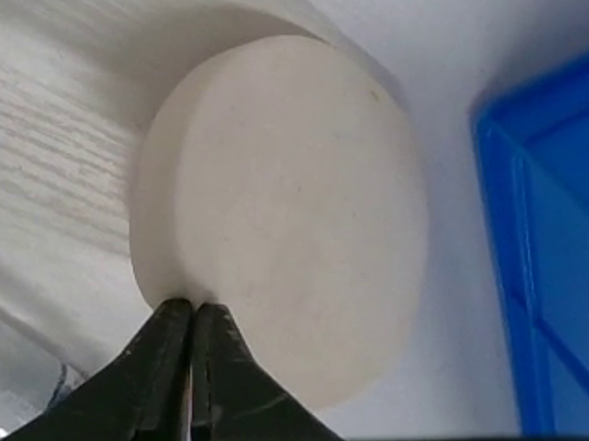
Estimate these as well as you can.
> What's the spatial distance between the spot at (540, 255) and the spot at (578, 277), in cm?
Approximately 2.0cm.
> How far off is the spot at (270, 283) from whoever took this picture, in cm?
Roughly 16.2cm from the viewpoint.
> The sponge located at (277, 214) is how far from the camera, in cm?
Around 16.4cm.
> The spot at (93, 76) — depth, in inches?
6.5in.
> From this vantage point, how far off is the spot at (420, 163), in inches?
7.8in, roughly.
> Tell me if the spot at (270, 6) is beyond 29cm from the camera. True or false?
false
